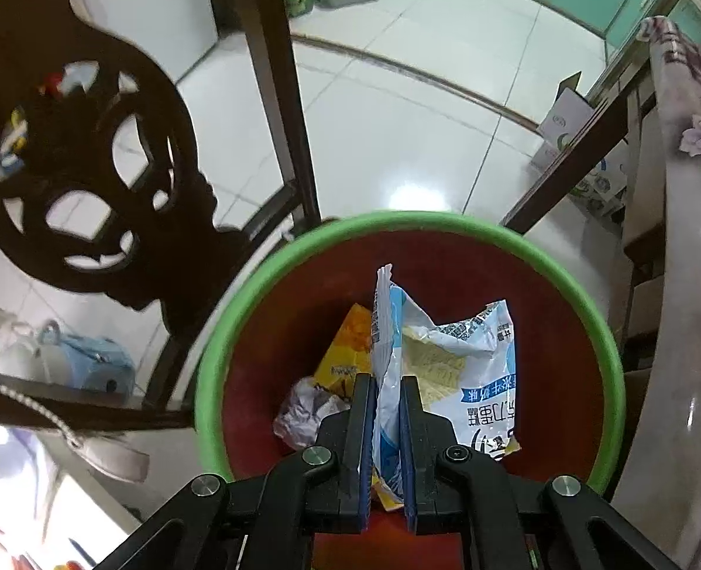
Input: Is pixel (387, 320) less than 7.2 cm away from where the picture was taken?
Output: no
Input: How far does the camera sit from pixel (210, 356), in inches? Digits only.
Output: 6.8
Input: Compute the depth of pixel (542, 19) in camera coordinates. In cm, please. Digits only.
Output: 143.6
